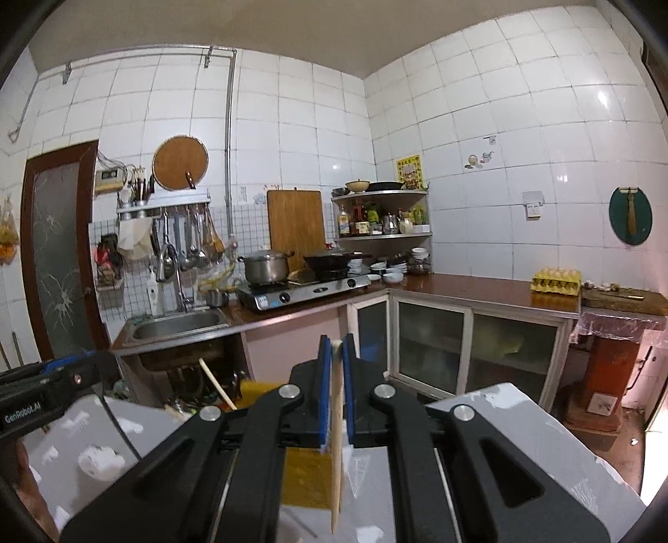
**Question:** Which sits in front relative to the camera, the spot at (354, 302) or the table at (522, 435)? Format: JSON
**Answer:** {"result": "table at (522, 435)"}

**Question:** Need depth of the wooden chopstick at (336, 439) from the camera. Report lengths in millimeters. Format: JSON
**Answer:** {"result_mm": 102}

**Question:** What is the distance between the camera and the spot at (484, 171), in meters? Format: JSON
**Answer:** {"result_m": 1.434}

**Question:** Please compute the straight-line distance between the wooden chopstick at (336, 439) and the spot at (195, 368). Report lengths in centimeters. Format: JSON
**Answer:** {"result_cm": 138.6}

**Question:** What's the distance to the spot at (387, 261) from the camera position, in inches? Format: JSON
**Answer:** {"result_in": 82.1}

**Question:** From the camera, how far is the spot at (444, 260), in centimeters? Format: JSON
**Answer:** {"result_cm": 183.0}

